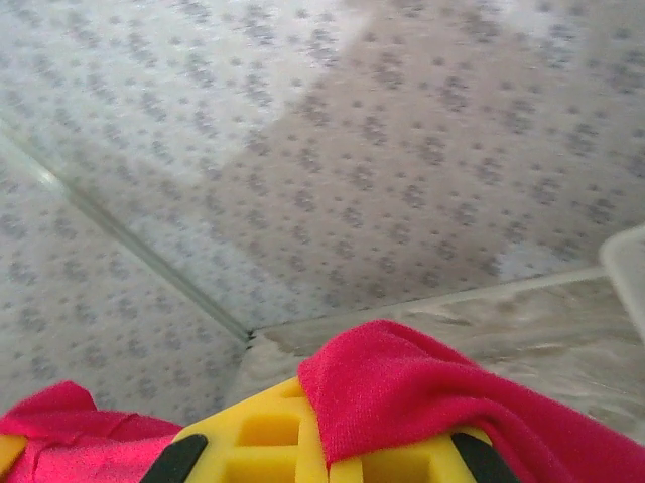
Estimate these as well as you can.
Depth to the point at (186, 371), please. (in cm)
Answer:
91.0
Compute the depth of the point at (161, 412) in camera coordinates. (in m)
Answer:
0.834
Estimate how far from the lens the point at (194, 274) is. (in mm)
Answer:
931
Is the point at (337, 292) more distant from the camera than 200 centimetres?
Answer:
No.
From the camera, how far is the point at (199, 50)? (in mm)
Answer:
530
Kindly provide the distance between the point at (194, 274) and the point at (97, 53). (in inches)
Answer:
19.9
